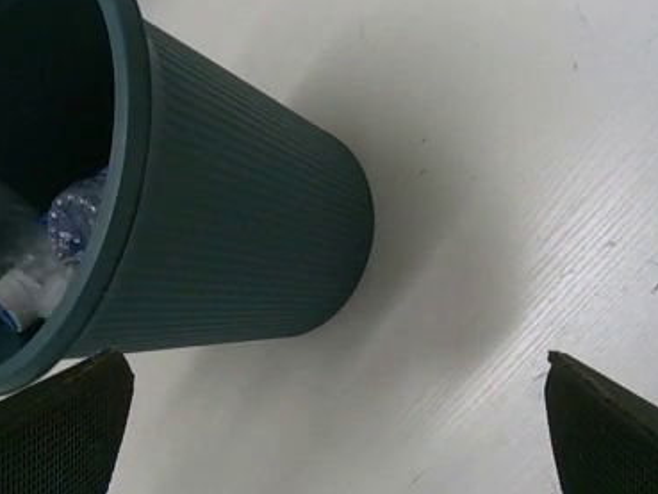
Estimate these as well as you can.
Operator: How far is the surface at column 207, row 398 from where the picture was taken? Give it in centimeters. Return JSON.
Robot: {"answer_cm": 56.9}
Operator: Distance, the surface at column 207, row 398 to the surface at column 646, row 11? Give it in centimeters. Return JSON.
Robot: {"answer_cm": 42.1}
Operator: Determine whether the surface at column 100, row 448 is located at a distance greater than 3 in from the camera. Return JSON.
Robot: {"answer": true}
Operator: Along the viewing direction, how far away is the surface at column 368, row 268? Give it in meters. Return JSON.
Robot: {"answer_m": 0.499}
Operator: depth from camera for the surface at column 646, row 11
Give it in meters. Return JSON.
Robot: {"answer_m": 0.413}
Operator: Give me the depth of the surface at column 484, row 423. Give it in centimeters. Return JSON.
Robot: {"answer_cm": 43.5}
